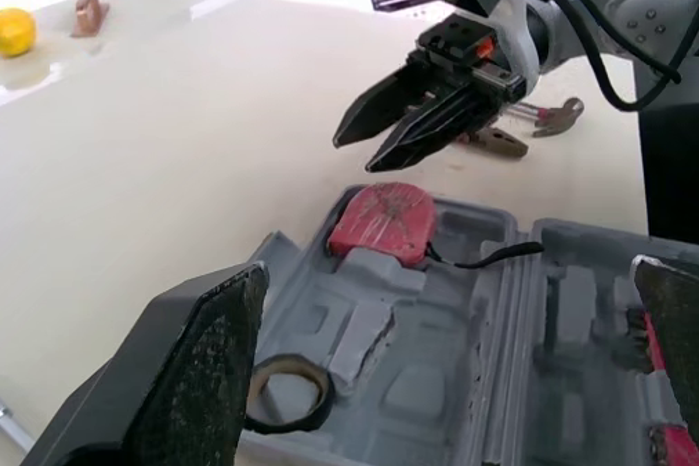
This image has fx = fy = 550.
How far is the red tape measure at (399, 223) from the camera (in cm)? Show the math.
Actual size ≈ 5.7 cm
Opposite edges: (342, 216), (434, 228)
Size in pixels = √((434 - 342)² + (228 - 216)²) = 93 px
Depth = focal length × actual size / size in pixels = 550 × 5.7 / 93 = 33.7 cm
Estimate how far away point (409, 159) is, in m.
0.322
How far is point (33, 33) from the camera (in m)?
0.585
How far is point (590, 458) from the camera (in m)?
0.225
